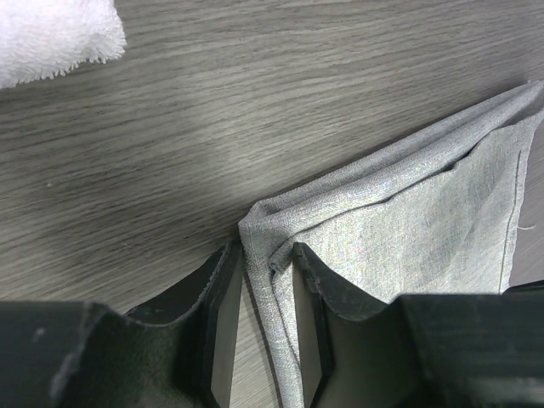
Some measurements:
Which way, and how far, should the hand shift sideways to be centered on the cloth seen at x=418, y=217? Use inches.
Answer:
Approximately 3.8 inches right.
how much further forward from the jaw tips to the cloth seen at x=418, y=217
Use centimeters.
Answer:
About 4.7 centimeters, forward only.
